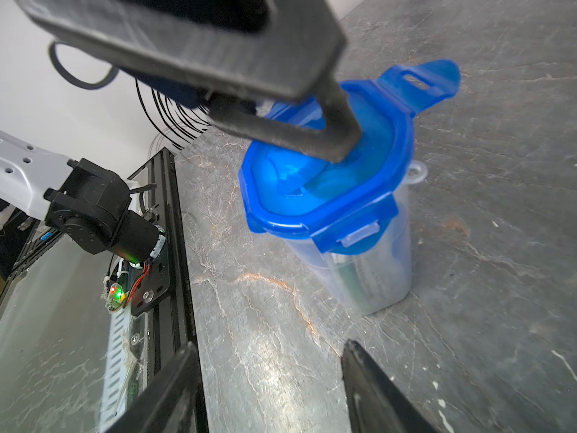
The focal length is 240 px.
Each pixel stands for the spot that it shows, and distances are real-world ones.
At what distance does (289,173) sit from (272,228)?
0.093ft

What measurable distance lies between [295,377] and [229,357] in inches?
2.86

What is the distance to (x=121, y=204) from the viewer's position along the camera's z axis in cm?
31.4

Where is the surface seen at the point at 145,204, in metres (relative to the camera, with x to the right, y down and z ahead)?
(-0.296, -0.024, 0.478)

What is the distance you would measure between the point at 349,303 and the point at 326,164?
0.120 meters

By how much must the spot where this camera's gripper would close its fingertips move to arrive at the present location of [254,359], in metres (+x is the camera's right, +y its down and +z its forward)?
(-0.026, 0.075, 0.131)

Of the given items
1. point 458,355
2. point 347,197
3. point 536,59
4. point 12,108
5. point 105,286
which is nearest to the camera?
point 347,197

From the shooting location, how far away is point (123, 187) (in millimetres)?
317

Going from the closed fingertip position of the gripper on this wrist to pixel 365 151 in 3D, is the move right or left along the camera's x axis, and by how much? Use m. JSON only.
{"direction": "right", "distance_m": 0.039}

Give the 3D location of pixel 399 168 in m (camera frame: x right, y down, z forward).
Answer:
(0.042, -0.017, 0.097)

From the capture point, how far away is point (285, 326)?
9.10 inches

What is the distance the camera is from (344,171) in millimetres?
108

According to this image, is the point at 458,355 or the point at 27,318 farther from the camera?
the point at 27,318

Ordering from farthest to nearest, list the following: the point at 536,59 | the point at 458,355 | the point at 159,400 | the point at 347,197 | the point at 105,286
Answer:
the point at 105,286, the point at 536,59, the point at 458,355, the point at 347,197, the point at 159,400

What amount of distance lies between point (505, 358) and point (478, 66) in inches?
11.53

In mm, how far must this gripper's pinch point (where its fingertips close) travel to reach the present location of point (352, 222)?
60

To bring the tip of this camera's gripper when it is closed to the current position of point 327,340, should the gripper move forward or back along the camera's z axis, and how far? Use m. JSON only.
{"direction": "forward", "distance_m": 0.115}

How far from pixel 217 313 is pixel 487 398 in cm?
23.2

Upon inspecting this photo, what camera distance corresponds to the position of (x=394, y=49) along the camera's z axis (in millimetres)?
388

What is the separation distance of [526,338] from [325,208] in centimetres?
16.4

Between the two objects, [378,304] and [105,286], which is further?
[105,286]

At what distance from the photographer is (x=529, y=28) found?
296mm

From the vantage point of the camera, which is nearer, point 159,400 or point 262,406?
point 159,400

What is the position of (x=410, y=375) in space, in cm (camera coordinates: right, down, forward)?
(8.4, 10.4, 17.7)

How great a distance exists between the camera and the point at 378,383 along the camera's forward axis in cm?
7.2

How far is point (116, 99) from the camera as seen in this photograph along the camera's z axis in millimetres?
500

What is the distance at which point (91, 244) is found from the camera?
29.4cm
